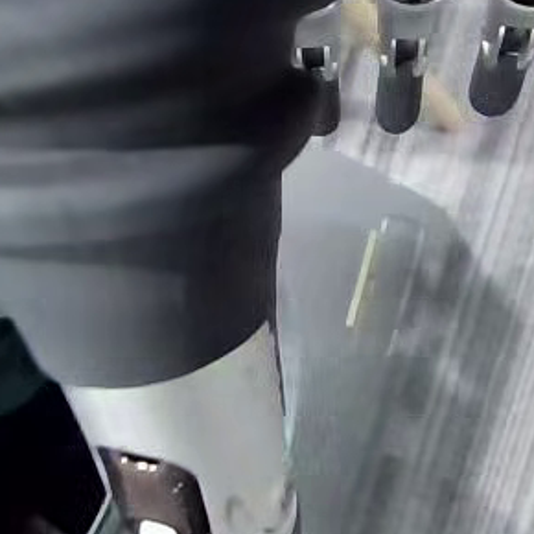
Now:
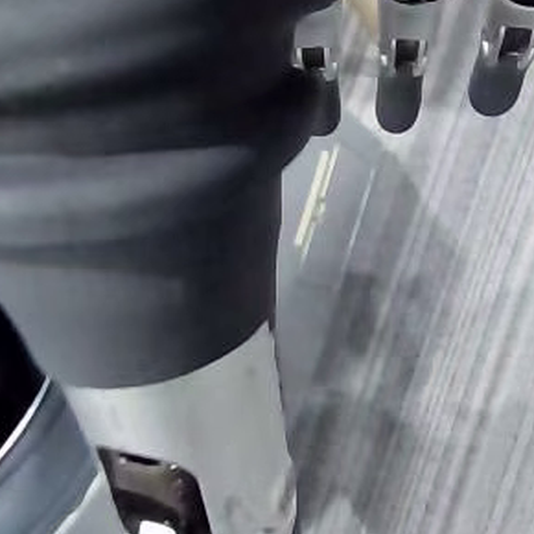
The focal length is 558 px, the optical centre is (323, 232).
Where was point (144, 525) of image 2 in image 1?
on the gripper
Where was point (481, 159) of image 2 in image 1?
out of view
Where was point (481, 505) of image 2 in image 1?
out of view
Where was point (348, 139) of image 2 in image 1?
[395, 206]
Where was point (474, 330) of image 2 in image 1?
out of view
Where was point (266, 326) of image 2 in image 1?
on the gripper
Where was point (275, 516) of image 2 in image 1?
on the gripper
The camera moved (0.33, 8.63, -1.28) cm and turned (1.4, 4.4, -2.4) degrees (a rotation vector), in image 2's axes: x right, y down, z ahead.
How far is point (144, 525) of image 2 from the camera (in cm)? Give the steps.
In image 1: it moves with the camera, so can't triangulate
Estimated depth ≈ 5.7 cm
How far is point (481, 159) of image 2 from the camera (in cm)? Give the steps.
In image 1: out of view, so can't triangulate
Estimated depth ≈ 60.5 cm
